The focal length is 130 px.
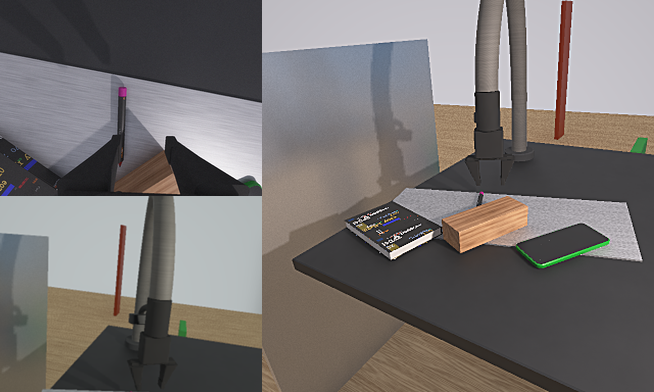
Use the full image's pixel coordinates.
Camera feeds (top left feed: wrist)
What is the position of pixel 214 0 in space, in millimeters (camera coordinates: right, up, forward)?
(100, 117, 150)

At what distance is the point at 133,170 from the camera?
0.197 metres

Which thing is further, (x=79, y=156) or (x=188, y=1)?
(x=79, y=156)

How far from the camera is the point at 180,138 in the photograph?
18.5cm

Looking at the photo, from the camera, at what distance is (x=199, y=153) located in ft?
0.623

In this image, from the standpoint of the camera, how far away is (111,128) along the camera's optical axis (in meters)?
0.184

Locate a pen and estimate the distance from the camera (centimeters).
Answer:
(121, 118), 16.9 centimeters

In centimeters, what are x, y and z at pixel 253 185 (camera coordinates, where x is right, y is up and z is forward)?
(18.7, -13.4, 19.1)

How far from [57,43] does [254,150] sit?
1.046 feet

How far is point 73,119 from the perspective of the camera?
0.597 feet

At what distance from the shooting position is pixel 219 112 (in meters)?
0.176

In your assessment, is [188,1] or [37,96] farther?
[37,96]

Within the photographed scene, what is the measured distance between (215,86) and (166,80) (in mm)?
67

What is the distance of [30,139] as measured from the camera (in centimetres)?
19.0

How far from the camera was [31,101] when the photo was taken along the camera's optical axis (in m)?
0.178

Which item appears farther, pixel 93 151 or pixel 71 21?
pixel 93 151

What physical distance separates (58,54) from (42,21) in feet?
0.140

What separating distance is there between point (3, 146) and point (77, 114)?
118 millimetres

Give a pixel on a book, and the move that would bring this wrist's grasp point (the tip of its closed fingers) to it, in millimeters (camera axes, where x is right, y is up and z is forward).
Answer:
(24, 174), offset (-167, -63, 53)
